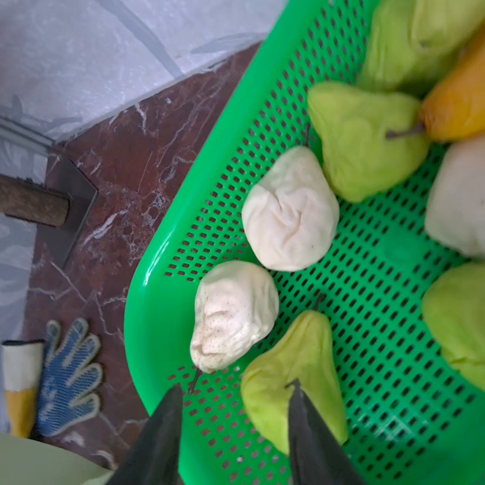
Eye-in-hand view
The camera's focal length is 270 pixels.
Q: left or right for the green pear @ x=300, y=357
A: right
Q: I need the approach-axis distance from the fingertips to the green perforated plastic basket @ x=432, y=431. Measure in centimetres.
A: 4.9
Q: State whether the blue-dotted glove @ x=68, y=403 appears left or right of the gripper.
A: left
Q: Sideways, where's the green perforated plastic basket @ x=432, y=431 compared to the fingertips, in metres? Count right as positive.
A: +0.132
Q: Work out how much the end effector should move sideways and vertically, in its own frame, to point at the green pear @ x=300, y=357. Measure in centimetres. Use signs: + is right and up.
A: +4.3, -5.5
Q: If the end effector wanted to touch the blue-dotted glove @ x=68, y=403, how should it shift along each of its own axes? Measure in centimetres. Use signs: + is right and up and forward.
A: -24.0, -28.0, +19.2
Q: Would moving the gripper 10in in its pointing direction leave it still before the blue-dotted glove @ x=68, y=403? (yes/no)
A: No.
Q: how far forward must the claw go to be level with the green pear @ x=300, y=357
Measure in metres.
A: 0.067
